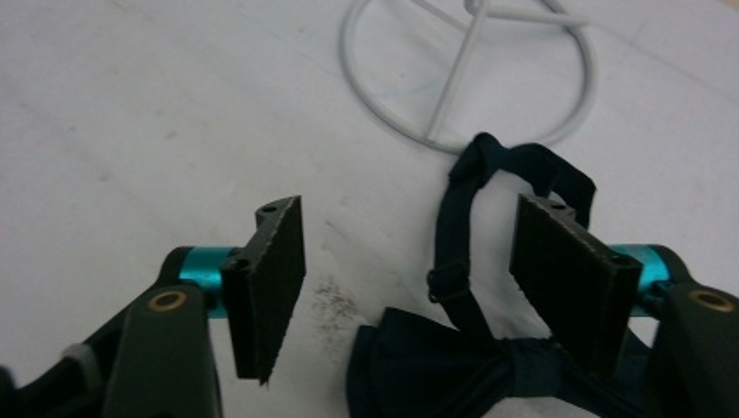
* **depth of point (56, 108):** 17.5 centimetres
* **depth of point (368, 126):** 18.3 centimetres
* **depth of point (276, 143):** 17.6 centimetres
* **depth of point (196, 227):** 15.8 centimetres
